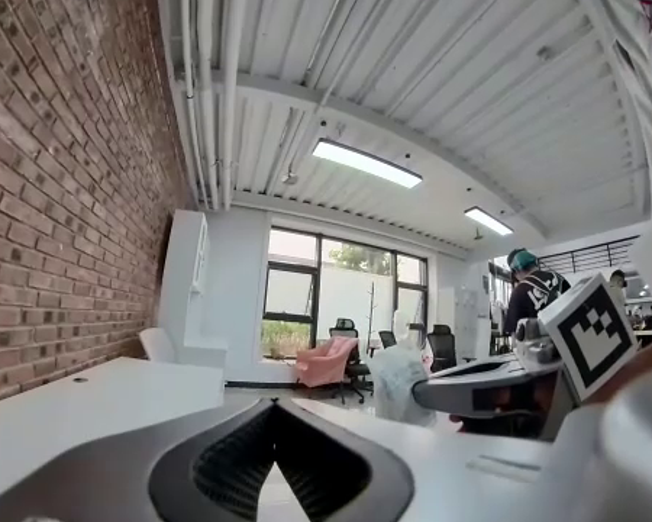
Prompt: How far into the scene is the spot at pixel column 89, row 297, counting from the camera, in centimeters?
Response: approximately 58.4cm

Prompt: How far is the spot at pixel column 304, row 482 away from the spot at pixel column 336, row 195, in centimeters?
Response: approximately 356.3cm

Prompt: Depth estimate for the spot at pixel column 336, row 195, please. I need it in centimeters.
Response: approximately 344.4cm

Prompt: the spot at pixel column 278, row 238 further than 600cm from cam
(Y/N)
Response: N

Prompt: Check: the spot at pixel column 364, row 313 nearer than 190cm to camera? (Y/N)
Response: N

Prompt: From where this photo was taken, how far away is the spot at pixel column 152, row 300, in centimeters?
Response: approximately 137.6cm

